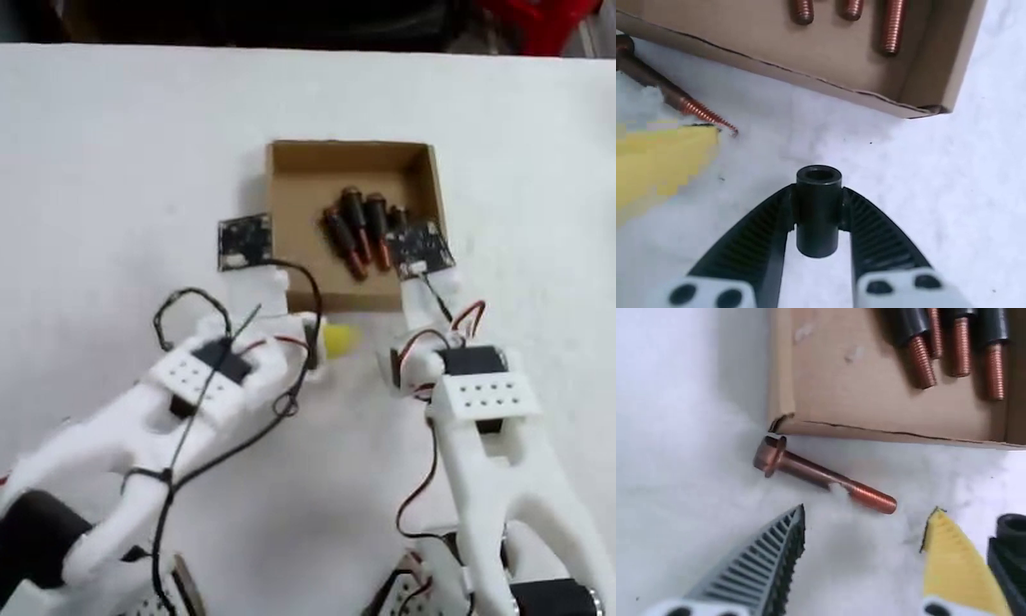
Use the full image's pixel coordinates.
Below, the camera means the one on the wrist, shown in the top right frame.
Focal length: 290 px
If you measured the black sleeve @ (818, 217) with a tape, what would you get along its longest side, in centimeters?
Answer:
4.0 centimeters.
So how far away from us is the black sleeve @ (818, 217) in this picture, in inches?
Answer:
4.8 inches.
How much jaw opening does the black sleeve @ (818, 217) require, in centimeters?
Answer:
1.9 centimeters.
